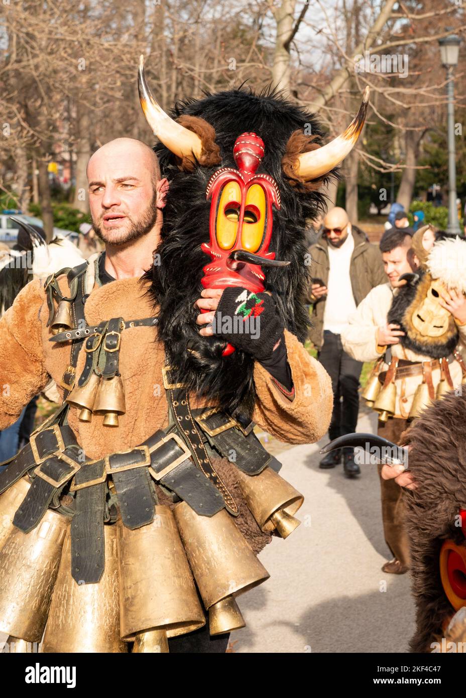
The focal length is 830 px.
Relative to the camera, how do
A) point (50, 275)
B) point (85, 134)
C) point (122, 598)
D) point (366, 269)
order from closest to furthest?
point (122, 598) < point (50, 275) < point (366, 269) < point (85, 134)

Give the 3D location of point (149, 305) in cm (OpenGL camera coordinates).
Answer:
(-28, 15, -279)

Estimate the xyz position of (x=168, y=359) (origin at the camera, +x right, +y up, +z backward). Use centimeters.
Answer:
(-21, -4, -272)

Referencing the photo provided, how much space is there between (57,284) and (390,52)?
1494cm

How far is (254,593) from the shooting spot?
16.3 ft

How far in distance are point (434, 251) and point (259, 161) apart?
230 cm

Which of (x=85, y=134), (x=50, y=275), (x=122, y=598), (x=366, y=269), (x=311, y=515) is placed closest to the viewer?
(x=122, y=598)

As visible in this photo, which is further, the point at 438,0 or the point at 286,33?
the point at 438,0

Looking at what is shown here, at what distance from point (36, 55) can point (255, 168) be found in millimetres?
9906

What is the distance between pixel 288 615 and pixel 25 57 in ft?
29.0

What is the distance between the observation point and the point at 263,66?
26.6 feet

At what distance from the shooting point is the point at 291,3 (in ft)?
27.5

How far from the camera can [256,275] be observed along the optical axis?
254 cm

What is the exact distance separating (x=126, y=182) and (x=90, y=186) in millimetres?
169

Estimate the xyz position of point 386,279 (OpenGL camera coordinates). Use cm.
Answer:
(141, 63, -761)

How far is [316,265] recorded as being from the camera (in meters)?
7.50

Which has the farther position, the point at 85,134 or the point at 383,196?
the point at 85,134

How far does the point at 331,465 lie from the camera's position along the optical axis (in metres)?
7.49

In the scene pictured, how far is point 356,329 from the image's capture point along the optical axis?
17.2 ft

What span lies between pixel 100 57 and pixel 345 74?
3.64 m

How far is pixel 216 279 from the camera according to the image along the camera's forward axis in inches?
98.6

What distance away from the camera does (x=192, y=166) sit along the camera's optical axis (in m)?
2.69
